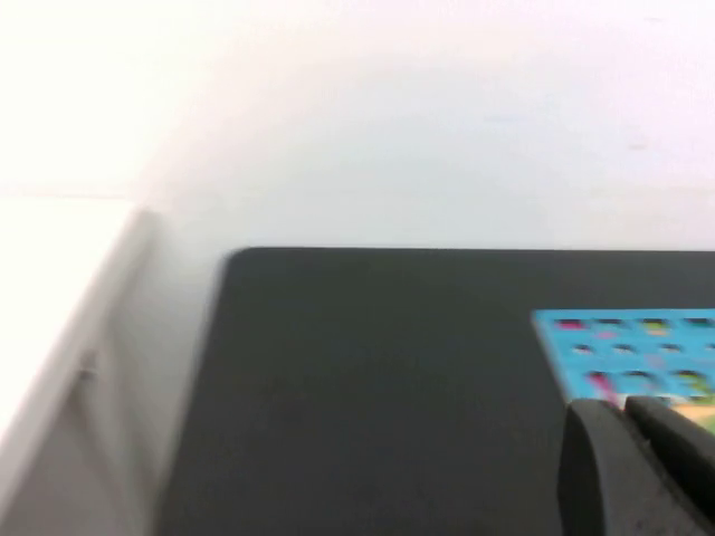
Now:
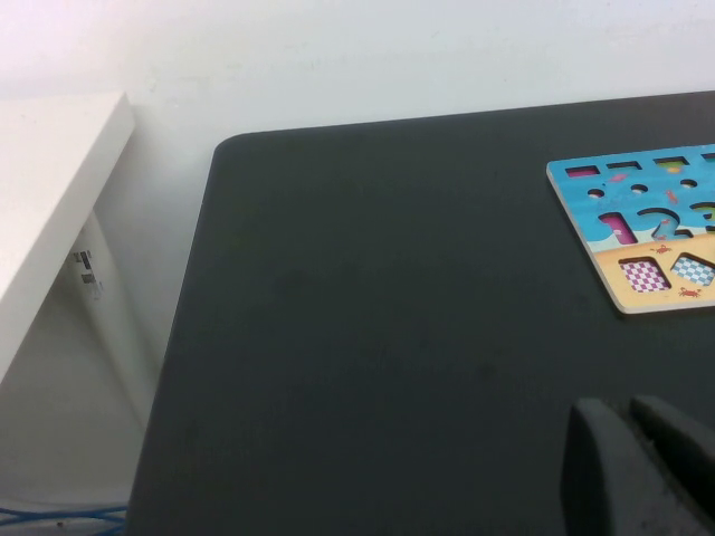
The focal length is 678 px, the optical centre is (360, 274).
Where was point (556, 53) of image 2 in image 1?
[553, 204]
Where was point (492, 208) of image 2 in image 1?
[482, 353]
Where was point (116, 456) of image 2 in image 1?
out of view
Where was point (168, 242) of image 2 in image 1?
[166, 339]
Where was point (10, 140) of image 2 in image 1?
[31, 239]
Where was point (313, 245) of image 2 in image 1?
[309, 374]
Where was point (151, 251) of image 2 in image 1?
[149, 346]
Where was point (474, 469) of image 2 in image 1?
out of view
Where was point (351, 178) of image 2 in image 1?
[351, 306]
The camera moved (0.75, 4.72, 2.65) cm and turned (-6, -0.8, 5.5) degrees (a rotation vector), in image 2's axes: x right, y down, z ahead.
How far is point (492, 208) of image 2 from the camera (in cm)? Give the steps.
Same point in image 1: (482, 353)
Lens distortion: small
Without the rotation = (482, 353) rotated by (6, 0.8, -5.5) degrees = (495, 269)
Disparity in y = 269 - 208 = 61 px
Pixels from centre = 269 - 274 = -5 px
Depth = (focal length × move down - pixels from centre × move ahead) / disparity = (678 × 4.72 - (-5) × 2.65) / 61 = (3200.16 - (-13.25)) / 61 = 3213.41 / 61 = 52.7 cm
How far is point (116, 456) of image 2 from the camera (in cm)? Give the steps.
Same point in image 1: out of view, so can't triangulate
Depth by eye ≈ 87.3 cm
